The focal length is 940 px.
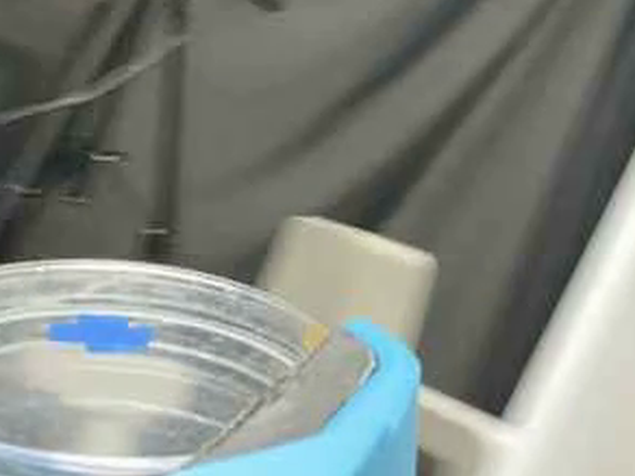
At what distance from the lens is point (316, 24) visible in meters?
1.044

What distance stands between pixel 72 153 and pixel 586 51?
68.4 cm

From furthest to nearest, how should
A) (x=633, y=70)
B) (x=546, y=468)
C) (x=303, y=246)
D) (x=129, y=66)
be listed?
(x=633, y=70), (x=129, y=66), (x=303, y=246), (x=546, y=468)

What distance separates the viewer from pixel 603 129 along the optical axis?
1.235 metres

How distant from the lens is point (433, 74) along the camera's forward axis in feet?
3.745

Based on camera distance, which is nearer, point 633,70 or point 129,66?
point 129,66

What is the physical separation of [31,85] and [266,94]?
0.241 meters

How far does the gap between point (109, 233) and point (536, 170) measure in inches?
23.05

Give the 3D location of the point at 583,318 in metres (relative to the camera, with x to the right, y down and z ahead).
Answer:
(0.113, 0.034, 0.394)

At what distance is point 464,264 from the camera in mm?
1239

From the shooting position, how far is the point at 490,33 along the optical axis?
1.170 meters

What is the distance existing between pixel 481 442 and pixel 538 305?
93.5 centimetres

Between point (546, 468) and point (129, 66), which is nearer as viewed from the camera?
point (546, 468)

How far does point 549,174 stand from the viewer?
4.166 feet

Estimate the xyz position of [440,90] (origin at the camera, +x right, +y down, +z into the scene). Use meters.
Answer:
(0.150, -0.181, 1.153)

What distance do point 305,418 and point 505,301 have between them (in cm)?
123.3

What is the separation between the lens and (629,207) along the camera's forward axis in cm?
40.5

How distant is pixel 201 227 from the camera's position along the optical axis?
3.393 ft

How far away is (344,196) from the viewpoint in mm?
1120

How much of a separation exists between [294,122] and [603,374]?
2.328 ft

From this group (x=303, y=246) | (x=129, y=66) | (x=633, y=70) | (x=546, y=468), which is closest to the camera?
(x=546, y=468)

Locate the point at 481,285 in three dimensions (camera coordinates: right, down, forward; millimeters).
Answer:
(221, 65, 1261)
